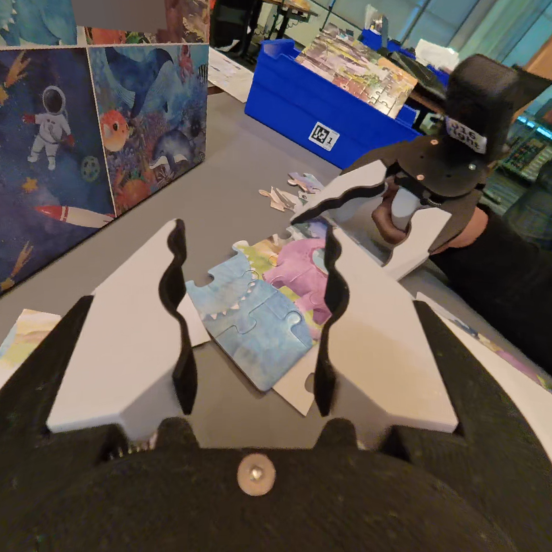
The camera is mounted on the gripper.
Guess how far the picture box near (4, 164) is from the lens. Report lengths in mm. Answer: roughly 143 millimeters
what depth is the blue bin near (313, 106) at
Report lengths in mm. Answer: roughly 465 millimeters
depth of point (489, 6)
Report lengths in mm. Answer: roughly 4643 millimeters
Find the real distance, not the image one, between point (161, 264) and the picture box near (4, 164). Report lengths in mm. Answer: roughly 112 millimeters
